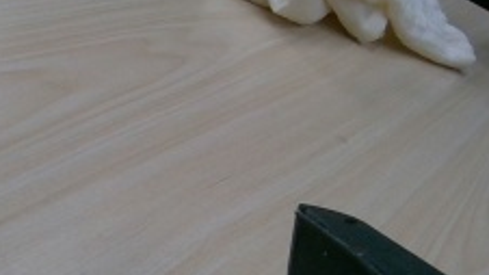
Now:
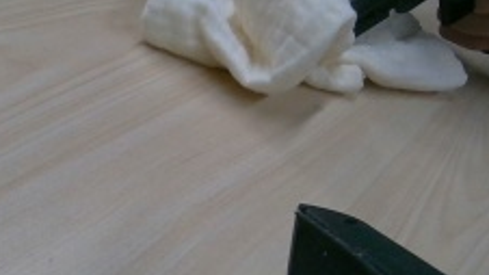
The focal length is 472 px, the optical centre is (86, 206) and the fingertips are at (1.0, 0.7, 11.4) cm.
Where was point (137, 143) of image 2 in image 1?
[168, 166]
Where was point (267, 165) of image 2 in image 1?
[292, 192]
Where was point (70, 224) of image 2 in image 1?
[102, 240]
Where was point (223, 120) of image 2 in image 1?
[253, 146]
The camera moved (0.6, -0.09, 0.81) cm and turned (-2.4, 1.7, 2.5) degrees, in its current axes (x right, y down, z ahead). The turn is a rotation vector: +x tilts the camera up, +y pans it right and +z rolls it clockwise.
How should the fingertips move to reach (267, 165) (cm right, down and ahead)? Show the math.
Match in image 1: (292, 192)
Lens distortion: small
With the camera's turn undone = (292, 192) rotated by (2.4, -1.7, -2.5) degrees = (275, 164)
Disparity in x = 275 - 267 = 8 px, too small to triangulate
Estimated depth ≈ 20.4 cm
Right of the camera = (x - centre x) * depth / focal length = (267 - 86) * 20.4 / 472 = 7.8 cm
Down from the camera = (y - centre y) * depth / focal length = (165 - 206) * 20.4 / 472 = -1.8 cm
From the fingertips = (right, down, depth) - fingertips = (7.8, -1.8, 20.4) - (1.0, 0.7, 11.4) = (6.8, -2.5, 9.0) cm
Between the fingers? no
